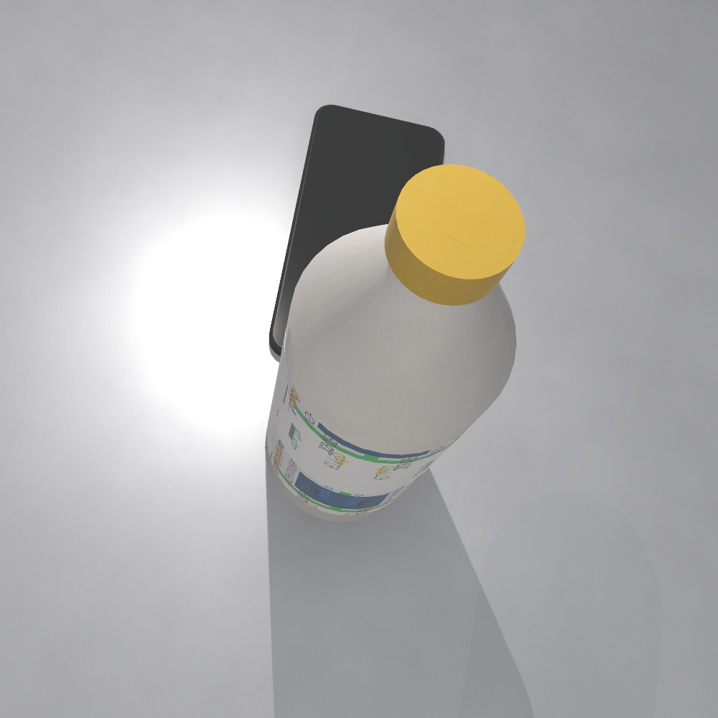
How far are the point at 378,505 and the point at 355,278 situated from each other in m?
0.14

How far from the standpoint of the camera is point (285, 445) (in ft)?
0.91

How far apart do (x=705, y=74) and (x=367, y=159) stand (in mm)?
233

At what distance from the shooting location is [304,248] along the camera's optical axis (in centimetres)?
36.6

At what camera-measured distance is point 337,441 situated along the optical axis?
0.23 metres

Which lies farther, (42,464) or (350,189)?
(350,189)

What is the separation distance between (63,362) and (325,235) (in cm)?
13.4

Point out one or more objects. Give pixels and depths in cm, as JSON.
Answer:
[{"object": "bottle", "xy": [395, 345], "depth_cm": 19.2}]

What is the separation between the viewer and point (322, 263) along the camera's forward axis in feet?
0.71

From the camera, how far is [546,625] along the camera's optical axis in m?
0.33

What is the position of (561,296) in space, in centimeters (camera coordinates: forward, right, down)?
(39.0, 10.3, -3.2)

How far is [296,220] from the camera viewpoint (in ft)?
1.22

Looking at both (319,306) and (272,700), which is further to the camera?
(272,700)

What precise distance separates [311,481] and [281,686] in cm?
8.6

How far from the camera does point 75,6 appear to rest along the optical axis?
40.8cm

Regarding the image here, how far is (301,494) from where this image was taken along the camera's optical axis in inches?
12.02

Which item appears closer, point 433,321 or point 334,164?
point 433,321

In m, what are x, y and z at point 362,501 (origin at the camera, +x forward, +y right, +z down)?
(0.289, 0.001, 0.054)
